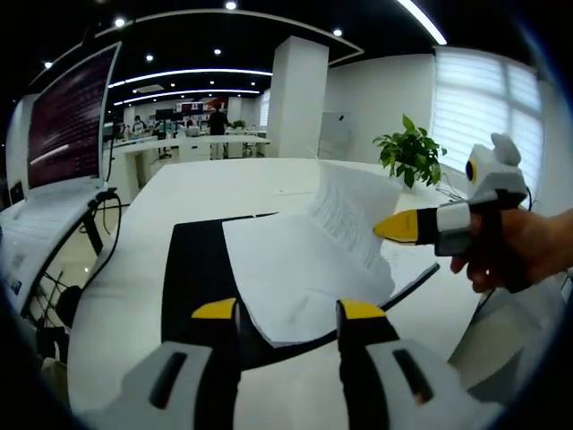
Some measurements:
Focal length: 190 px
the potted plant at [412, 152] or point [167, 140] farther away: Point [167, 140].
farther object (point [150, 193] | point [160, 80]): Point [160, 80].
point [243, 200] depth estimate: 0.51 m.
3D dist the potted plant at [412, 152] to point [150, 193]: 1.11 m.
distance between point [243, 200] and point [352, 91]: 3.62 m.
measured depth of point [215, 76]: 4.66 m.
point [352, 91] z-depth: 2.92 m.
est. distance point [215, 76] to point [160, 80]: 1.87 m.
